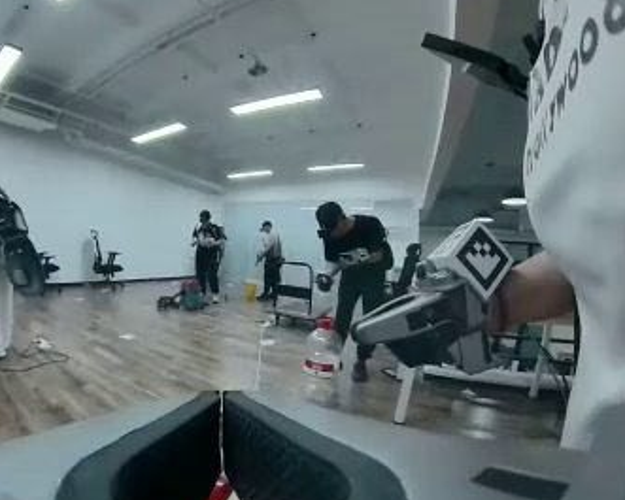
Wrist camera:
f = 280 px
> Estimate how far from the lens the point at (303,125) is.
Approx. 560.6 cm.
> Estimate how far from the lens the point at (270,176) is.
Approx. 661.6 cm.
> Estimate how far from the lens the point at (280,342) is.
Approx. 295.1 cm.
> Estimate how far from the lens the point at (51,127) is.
Approx. 311.3 cm.
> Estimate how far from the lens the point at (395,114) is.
Approx. 511.4 cm.
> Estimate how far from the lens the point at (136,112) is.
Approx. 428.7 cm.
